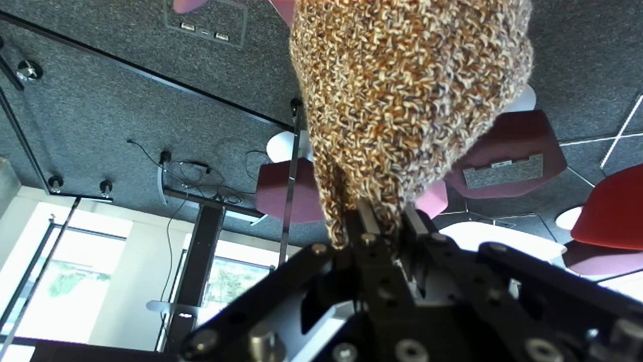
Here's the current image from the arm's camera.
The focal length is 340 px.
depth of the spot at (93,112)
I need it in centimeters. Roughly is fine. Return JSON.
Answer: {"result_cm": 203}
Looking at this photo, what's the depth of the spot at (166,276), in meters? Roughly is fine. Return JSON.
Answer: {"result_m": 3.06}
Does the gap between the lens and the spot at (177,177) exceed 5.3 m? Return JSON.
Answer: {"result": false}
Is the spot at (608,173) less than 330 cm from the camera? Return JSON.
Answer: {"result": true}
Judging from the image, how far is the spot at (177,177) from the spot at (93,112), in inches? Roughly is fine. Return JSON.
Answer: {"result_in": 28}
